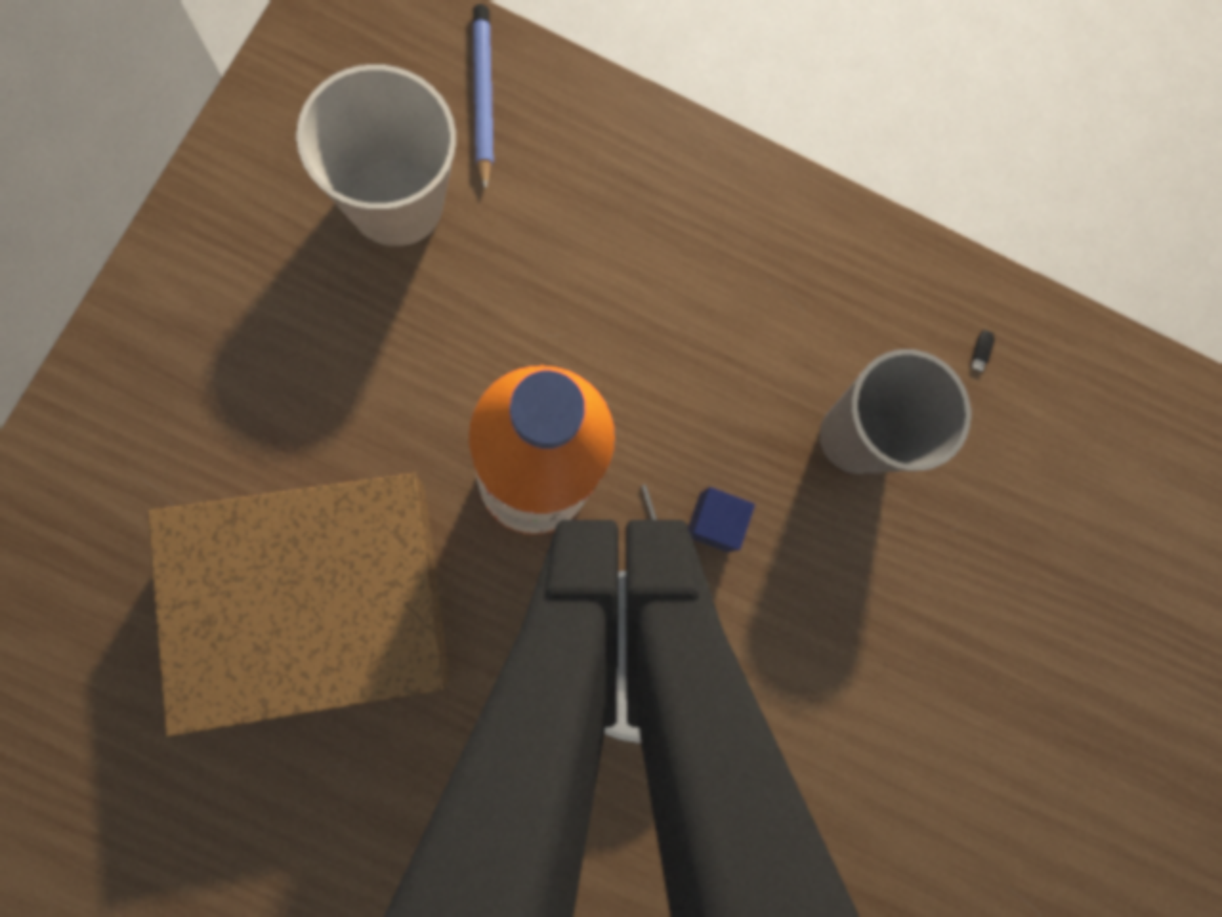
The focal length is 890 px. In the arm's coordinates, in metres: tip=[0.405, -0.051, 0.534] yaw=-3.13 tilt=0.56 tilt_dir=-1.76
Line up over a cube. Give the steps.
Cube: pixel (720, 520)
Going straight down, the gripper lands at: (534, 600)
Error right in the picture ≈ 0.113 m
Error up in the picture ≈ 0.048 m
Picture right, in the arm's axes = (cos(yaw), sin(yaw)) = (cos(-3.13), sin(-3.13)) = (-1.000, -0.012)
Picture up, in the arm's axes = (-sin(yaw), cos(yaw)) = (0.012, -1.000)
Move = error right × picture right + error up × picture up = 0.113 × (-1.000, -0.012) + 0.048 × (0.012, -1.000) = (-0.112, -0.049) m
Goal = tip + move = (0.405, -0.051) + (-0.112, -0.049) = (0.293, -0.100) m
Length of the move = √((-0.112)² + (-0.049)²) = 0.122 m
Already lined up (within 0.02 m)? 0.122 ≥ 0.02, so no
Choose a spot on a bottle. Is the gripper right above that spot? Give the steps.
Bottle: pixel (547, 465)
Going straight down, the gripper lands at: (534, 600)
Error right in the picture ≈ 0.000 m
Error up in the picture ≈ 0.056 m
Picture right, in the arm's axes = (cos(yaw), sin(yaw)) = (cos(-3.13), sin(-3.13)) = (-1.000, -0.012)
Picture up, in the arm's axes = (-sin(yaw), cos(yaw)) = (0.012, -1.000)
Move = error right × picture right + error up × picture up = 0.000 × (-1.000, -0.012) + 0.056 × (0.012, -1.000) = (0.001, -0.056) m
Goal = tip + move = (0.405, -0.051) + (0.001, -0.056) = (0.406, -0.107) m
Length of the move = √(0.001² + (-0.056)²) = 0.056 m
Lined up (within 0.02 m)? 0.056 ≥ 0.02, so no
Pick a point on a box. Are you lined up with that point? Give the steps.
Box: pixel (294, 602)
Going straight down, the gripper lands at: (534, 600)
Error right in the picture ≈ -0.130 m
Error up in the picture ≈ -0.002 m
Picture right, in the arm's axes = (cos(yaw), sin(yaw)) = (cos(-3.13), sin(-3.13)) = (-1.000, -0.012)
Picture up, in the arm's axes = (-sin(yaw), cos(yaw)) = (0.012, -1.000)
Move = error right × picture right + error up × picture up = -0.130 × (-1.000, -0.012) + (-0.002) × (0.012, -1.000) = (0.130, 0.004) m
Goal = tip + move = (0.405, -0.051) + (0.130, 0.004) = (0.535, -0.047) m
Length of the move = √(0.130² + 0.004²) = 0.130 m
Lined up (within 0.02 m)? 0.130 ≥ 0.02, so no
